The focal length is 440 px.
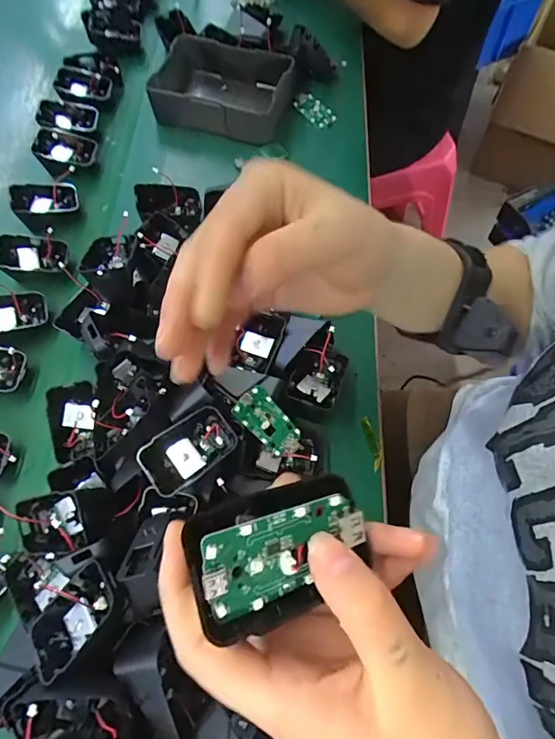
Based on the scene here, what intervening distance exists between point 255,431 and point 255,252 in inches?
8.58

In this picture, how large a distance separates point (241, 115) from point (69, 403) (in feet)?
1.273

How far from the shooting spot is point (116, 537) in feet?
1.140

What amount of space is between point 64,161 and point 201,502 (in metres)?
0.461

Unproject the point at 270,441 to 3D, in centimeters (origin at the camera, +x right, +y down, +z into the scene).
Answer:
(-0.6, 6.1, 37.2)

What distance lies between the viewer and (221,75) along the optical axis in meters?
0.609

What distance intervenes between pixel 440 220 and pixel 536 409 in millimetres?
873

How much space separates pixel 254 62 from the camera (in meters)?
0.590

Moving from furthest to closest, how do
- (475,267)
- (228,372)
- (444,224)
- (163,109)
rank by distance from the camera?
1. (444,224)
2. (163,109)
3. (228,372)
4. (475,267)

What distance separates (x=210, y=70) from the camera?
610 millimetres

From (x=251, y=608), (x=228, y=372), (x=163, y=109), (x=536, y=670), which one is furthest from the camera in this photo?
(x=163, y=109)

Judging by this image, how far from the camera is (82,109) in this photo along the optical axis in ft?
1.901

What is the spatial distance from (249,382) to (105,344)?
0.411 ft

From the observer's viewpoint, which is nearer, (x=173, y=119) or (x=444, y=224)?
(x=173, y=119)

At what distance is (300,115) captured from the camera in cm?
58.3

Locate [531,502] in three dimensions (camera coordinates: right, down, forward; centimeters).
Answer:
(13.9, 7.3, 24.2)

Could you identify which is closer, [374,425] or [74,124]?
[374,425]

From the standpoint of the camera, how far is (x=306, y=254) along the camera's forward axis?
180mm

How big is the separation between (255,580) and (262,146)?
0.540 m

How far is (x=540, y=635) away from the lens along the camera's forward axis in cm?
23.1

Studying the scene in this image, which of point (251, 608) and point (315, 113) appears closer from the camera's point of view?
point (251, 608)

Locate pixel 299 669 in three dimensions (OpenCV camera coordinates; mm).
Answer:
(8, 107, 158)

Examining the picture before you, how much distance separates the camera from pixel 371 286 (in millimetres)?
225
